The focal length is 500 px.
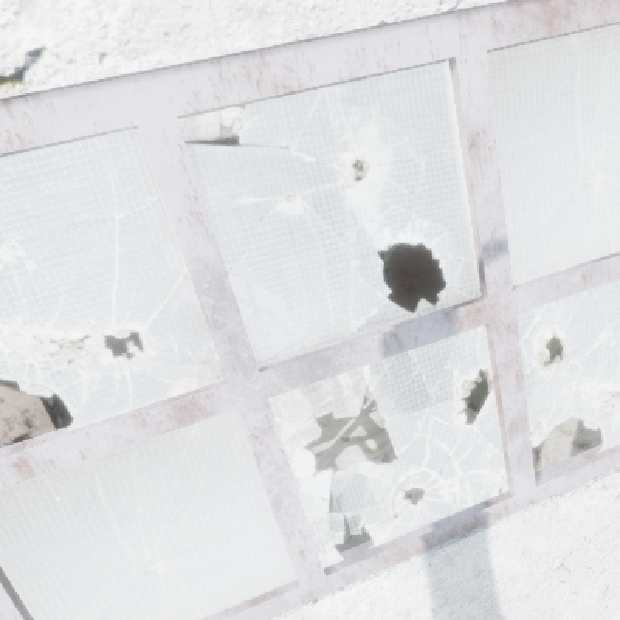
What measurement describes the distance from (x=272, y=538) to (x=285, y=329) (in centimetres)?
1153

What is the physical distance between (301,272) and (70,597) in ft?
37.0

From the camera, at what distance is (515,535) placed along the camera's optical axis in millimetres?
2675

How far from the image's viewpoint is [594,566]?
2.88 metres

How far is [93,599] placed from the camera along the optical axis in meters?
2.87

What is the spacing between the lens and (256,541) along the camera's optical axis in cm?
704

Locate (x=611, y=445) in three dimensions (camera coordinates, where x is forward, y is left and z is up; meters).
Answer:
(2.86, -1.87, -0.84)

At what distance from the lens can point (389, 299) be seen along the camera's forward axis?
876cm

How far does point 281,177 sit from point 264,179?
2.17ft

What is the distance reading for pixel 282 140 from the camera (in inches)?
780

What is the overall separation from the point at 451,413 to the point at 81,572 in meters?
7.43

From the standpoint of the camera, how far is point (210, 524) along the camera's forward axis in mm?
7779

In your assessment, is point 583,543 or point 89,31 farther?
point 583,543

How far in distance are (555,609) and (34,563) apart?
3376 millimetres

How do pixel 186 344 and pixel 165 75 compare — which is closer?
pixel 165 75

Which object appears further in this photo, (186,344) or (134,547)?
(186,344)

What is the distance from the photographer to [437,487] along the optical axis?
7.11 meters

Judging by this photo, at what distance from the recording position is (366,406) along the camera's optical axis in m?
10.4

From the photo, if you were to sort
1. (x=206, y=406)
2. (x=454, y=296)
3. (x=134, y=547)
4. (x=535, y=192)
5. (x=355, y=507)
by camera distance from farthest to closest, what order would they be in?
1. (x=535, y=192)
2. (x=454, y=296)
3. (x=355, y=507)
4. (x=134, y=547)
5. (x=206, y=406)

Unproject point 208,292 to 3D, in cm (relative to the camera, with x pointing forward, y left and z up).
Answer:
(210, 41, 6)

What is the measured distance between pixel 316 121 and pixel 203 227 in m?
19.1

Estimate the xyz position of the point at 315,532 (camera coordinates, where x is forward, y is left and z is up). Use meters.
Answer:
(6.88, -0.09, -3.25)

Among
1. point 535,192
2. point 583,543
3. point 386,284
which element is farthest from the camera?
point 535,192
